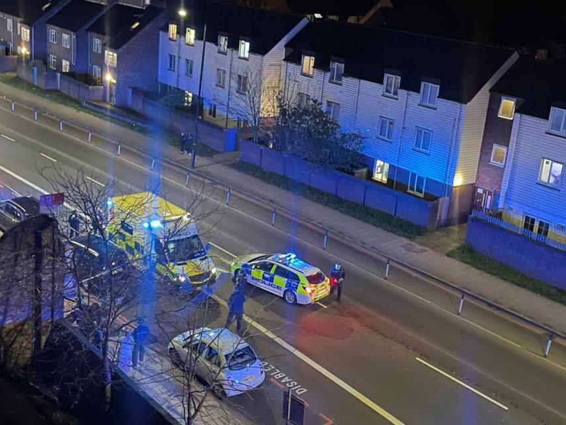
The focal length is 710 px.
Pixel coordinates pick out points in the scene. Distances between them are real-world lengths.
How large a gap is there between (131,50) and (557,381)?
138 ft

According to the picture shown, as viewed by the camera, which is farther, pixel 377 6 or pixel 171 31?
pixel 377 6

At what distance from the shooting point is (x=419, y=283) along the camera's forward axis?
91.4ft

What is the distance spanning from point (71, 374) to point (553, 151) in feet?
75.8

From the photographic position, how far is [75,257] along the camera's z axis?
62.1 ft

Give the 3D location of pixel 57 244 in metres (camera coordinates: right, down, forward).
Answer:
(-5.74, 0.80, 18.19)

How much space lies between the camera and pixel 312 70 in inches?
1695

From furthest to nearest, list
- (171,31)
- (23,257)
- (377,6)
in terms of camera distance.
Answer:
(377,6) → (171,31) → (23,257)

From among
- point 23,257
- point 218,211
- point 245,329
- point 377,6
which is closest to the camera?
point 23,257

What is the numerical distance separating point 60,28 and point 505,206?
43621 mm

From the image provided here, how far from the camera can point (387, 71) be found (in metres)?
38.1

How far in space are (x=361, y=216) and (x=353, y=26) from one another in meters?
14.5

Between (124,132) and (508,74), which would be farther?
(124,132)

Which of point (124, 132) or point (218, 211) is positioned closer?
point (218, 211)

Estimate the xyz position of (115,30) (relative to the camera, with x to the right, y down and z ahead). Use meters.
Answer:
(-13.33, -14.52, 56.94)

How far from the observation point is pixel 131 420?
1723 centimetres

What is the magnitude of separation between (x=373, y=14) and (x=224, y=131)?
29759 millimetres

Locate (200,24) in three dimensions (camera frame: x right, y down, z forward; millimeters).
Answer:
(-5909, -13513, 51229)

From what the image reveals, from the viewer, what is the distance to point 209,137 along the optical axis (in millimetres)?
45840

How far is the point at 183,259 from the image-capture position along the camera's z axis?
24041 millimetres

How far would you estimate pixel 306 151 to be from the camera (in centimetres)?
3899

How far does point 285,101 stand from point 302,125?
18.3ft

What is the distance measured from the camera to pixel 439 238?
33.0 metres
